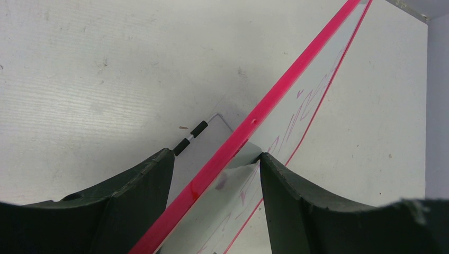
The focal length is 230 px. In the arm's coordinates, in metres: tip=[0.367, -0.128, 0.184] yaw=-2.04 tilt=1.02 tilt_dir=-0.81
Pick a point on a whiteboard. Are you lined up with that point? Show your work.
Whiteboard: at (205, 218)
Going straight down, the gripper lands at: (215, 155)
Offset right in the picture ≈ -0.015 m
Offset up in the picture ≈ -0.033 m
Picture right, in the arm's axes = (cos(yaw), sin(yaw)) = (cos(-2.04), sin(-2.04)) = (-0.452, -0.892)
Picture up, in the arm's axes = (-sin(yaw), cos(yaw)) = (0.892, -0.452)
Move = offset right × picture right + offset up × picture up = -0.015 × (-0.452, -0.892) + (-0.033) × (0.892, -0.452) = (-0.023, 0.028) m
New position = tip + move = (0.367, -0.128) + (-0.023, 0.028) = (0.344, -0.100) m
Length of the move = √((-0.023)² + 0.028²) = 0.036 m
Lined up (within 0.02 m)? 0.036 ≥ 0.02, so no
